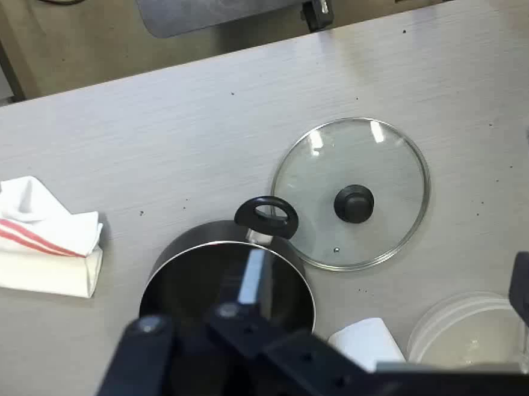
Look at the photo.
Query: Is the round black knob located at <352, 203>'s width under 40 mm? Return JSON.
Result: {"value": false}
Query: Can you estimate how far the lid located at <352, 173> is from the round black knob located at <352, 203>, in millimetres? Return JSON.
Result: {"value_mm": 49}
